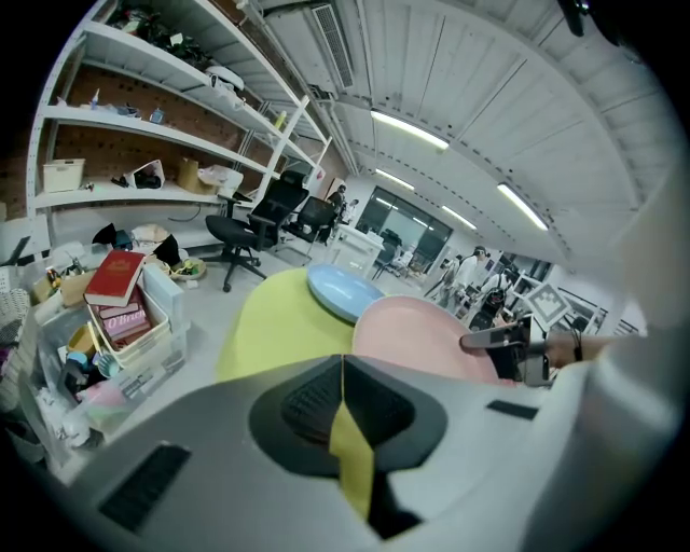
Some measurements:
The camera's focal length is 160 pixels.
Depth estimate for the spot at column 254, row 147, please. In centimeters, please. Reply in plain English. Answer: Seen from the camera, the spot at column 254, row 147 lies at a depth of 170 cm.
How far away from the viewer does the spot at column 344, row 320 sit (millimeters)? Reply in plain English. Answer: The depth of the spot at column 344, row 320 is 315 mm.
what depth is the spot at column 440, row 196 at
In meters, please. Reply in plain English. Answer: Measured from the camera, the spot at column 440, row 196 is 4.25 m away.
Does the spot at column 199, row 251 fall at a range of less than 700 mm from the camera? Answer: No
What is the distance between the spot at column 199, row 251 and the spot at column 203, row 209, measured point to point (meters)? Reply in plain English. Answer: The 3D distance between the spot at column 199, row 251 and the spot at column 203, row 209 comes to 0.64 m.
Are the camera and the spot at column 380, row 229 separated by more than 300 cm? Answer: Yes
